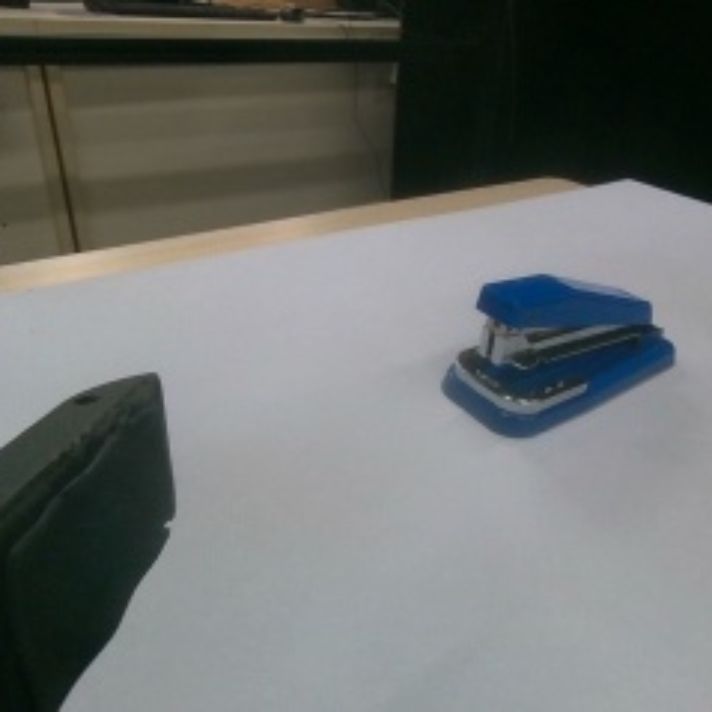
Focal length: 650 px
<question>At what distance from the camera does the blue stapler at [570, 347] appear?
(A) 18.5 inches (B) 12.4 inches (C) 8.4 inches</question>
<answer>B</answer>
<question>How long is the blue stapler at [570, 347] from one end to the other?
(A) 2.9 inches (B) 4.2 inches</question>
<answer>B</answer>
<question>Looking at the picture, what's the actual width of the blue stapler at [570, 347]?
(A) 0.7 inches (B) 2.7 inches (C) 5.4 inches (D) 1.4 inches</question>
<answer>B</answer>
